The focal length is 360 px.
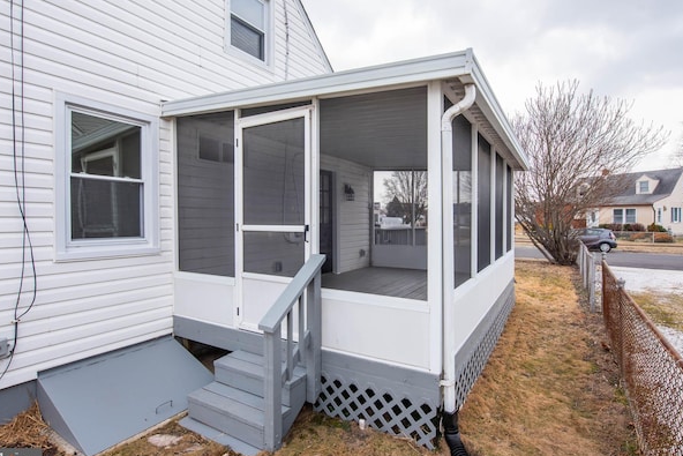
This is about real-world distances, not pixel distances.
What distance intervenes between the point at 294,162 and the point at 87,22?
244cm

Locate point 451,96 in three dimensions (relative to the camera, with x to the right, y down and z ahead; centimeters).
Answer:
(85, -102, 285)

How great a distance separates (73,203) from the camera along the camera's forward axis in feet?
10.6

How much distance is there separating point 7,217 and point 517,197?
13815 mm

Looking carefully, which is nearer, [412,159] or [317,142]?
[317,142]

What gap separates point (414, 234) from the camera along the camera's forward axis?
6337 mm

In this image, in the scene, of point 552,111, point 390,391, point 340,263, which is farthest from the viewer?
point 552,111

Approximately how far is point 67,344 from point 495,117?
4.44m

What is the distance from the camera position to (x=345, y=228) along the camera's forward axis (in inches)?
256

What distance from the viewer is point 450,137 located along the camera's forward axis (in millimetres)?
2635

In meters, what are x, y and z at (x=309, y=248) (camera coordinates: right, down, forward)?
(-0.27, 0.18, 3.10)

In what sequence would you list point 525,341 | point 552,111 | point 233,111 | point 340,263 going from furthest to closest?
point 552,111 > point 340,263 > point 525,341 > point 233,111

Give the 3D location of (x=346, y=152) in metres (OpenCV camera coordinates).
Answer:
(0.07, -1.15, 5.60)

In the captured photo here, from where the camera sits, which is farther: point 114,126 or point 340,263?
point 340,263

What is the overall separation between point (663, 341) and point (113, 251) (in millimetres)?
4442

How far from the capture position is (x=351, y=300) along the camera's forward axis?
299 cm

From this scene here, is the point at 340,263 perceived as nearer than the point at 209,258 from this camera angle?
No

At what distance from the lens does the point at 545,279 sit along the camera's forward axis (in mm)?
10082

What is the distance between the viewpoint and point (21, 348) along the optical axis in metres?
2.89

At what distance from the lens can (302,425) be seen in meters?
2.97

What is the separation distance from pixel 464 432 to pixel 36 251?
379 cm

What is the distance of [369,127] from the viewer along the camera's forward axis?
13.3 feet

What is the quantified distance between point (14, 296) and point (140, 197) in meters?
1.38
